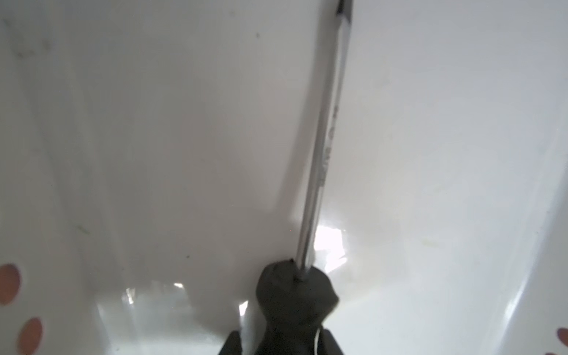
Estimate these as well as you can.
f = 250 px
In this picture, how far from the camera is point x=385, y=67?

approx. 8.1cm

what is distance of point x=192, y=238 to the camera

approx. 8.4cm

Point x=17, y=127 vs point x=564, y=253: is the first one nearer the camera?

yes

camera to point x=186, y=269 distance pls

approx. 8.7cm

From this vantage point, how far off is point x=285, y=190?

approx. 8.6cm

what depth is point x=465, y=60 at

approx. 8.4cm

